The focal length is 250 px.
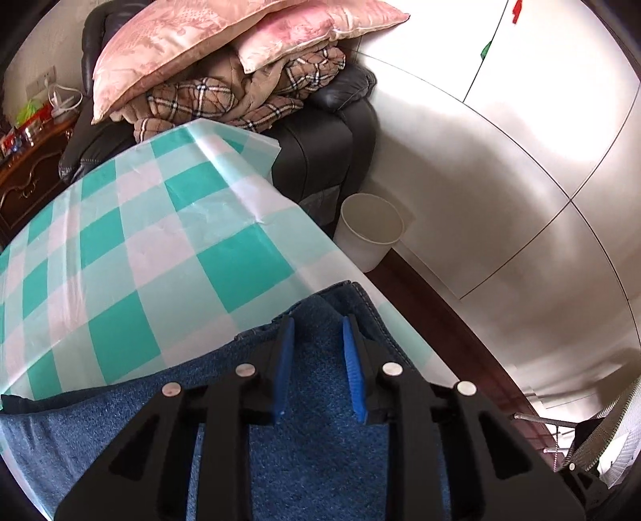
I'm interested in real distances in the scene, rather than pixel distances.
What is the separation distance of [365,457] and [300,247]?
14.8cm

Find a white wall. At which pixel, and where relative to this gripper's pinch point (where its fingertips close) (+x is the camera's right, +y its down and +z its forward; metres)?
[500,180], offset (0.499, -0.267, 0.391)

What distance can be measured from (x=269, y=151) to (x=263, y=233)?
0.232 metres

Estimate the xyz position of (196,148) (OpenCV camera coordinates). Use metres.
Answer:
(-0.144, -0.135, 0.242)

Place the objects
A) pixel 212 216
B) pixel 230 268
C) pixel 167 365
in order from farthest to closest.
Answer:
pixel 212 216 → pixel 230 268 → pixel 167 365

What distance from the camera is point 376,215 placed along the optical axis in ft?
2.869

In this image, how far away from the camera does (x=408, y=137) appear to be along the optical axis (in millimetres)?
673

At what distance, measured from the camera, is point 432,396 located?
2.54 inches

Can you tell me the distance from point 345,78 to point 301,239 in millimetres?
615

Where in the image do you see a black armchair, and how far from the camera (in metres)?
(320,152), 0.591 metres

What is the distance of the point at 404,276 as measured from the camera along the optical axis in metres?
0.976

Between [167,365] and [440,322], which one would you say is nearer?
[167,365]

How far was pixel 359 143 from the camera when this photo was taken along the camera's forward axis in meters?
0.674

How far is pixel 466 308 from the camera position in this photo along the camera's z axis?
84.3cm

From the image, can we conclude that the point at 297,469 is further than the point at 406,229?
No

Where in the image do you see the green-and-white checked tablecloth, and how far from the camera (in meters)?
(140, 249), 0.167 meters

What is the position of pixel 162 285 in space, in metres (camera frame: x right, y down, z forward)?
(-0.115, 0.015, 0.155)

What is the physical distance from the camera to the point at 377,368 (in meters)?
0.078

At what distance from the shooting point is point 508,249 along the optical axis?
0.600 m

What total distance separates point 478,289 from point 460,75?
0.701 meters
